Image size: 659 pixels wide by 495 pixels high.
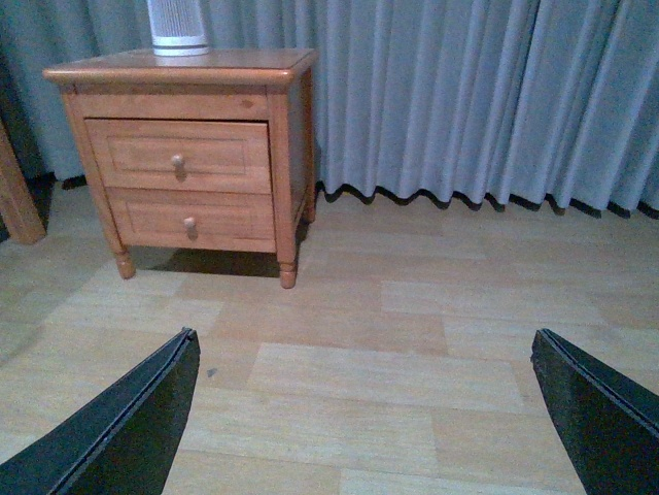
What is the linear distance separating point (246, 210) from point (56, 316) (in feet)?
1.652

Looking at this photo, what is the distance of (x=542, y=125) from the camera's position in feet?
3.827

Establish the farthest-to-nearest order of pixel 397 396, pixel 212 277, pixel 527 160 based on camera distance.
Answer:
pixel 527 160 > pixel 212 277 > pixel 397 396

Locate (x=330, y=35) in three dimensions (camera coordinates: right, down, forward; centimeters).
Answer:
(0.1, -57.4, 108.1)

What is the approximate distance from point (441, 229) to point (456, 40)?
518 mm

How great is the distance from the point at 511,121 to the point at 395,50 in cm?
38.7

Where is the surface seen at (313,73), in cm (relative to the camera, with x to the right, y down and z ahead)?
(-4.5, -49.6, 113.5)

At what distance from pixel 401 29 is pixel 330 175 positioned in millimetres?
459

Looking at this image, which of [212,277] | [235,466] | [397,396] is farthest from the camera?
[212,277]

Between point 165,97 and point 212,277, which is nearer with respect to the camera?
point 165,97

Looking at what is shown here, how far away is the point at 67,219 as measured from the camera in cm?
130.5

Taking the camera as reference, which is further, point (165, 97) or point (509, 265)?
point (509, 265)

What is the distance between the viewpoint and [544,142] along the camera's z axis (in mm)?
1192

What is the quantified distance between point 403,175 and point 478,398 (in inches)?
29.80

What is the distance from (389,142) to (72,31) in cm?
94.8

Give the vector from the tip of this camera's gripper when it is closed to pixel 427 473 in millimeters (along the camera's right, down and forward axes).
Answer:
(139, 308, 508)

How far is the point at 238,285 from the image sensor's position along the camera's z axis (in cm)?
101.2

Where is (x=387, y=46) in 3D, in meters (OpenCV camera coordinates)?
(0.156, -0.554, 1.100)

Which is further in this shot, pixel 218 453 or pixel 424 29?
pixel 424 29

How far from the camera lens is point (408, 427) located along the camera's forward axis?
67.6 centimetres

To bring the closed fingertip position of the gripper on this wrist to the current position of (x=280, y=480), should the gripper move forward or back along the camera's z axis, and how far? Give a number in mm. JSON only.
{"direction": "forward", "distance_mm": 500}

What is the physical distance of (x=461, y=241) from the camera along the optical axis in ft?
3.862

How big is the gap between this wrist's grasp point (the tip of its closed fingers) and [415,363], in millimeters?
742

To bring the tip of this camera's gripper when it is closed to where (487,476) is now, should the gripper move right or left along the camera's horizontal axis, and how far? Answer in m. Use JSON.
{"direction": "right", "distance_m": 0.227}

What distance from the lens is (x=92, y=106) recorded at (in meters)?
0.785

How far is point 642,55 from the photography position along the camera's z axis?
100.9 cm

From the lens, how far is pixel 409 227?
4.109 feet
